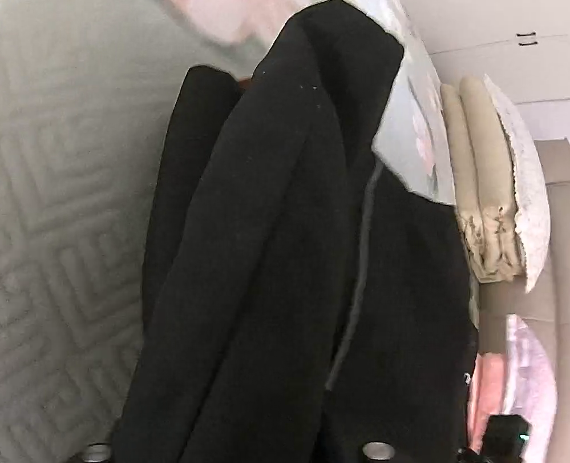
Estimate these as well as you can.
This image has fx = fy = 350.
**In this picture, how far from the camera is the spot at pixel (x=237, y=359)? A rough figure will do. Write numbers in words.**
Nine centimetres.

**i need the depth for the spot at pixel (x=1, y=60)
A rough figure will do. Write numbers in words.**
Ten centimetres.

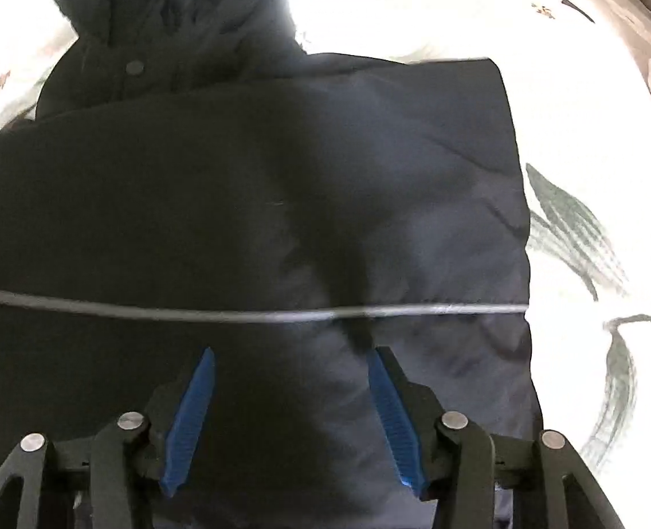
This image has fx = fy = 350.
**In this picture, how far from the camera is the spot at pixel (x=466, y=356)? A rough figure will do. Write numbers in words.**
Fifteen centimetres.

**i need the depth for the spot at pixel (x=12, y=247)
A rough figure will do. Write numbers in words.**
Fourteen centimetres.

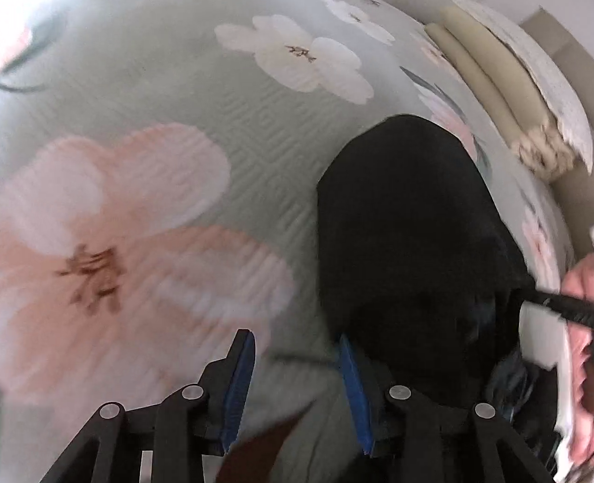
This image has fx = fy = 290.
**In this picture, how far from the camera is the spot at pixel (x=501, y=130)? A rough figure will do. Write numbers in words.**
Sixty-five centimetres.

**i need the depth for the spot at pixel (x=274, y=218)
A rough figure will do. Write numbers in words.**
Eighteen centimetres.

